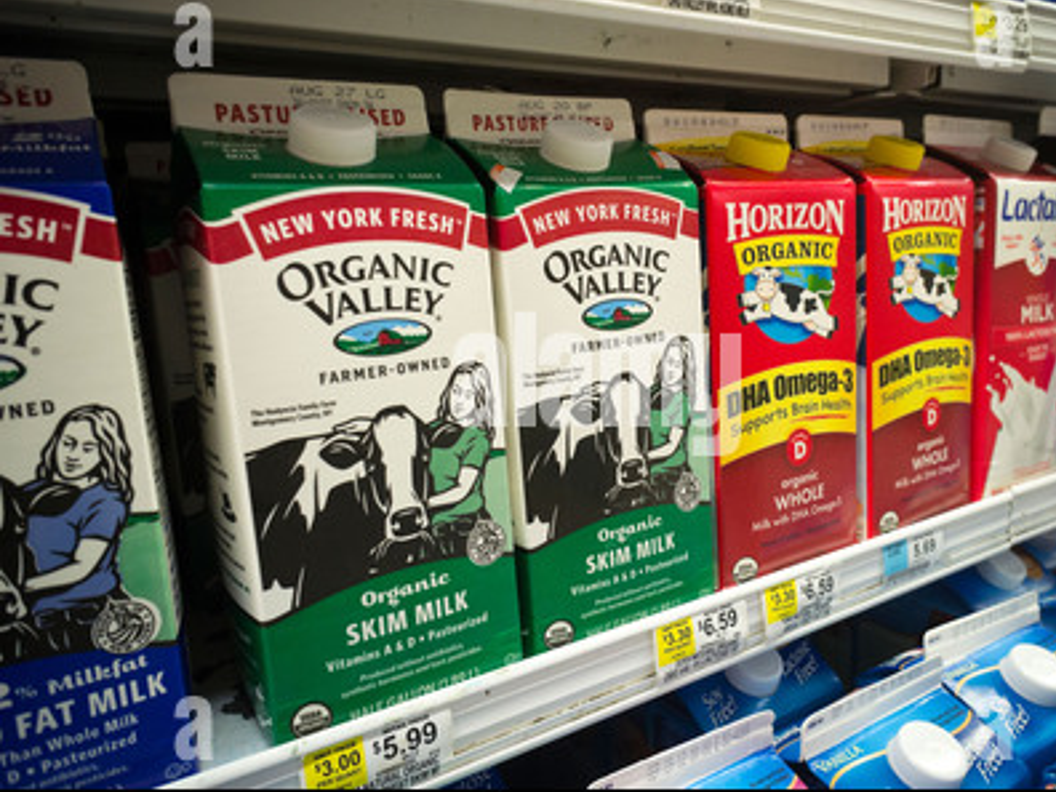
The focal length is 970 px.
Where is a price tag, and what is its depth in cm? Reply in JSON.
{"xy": [382, 756], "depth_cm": 37.8}
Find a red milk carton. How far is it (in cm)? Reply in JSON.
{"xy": [774, 340], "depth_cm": 48.6}
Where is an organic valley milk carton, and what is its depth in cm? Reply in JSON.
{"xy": [342, 390], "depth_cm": 37.2}
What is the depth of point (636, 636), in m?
0.438
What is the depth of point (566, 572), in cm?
42.9
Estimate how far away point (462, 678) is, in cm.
40.6
